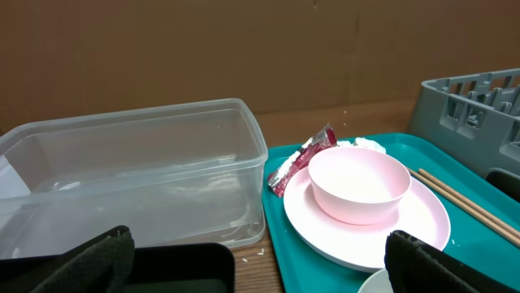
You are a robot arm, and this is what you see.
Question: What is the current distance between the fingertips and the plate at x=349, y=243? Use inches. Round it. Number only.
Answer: 9

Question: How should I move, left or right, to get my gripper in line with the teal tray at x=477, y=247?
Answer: right

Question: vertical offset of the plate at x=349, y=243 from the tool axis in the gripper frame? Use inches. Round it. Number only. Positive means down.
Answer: 6

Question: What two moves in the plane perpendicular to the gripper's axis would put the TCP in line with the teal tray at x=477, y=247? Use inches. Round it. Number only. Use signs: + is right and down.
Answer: [9, 6]

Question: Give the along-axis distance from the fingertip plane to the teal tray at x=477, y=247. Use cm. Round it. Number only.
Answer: 14

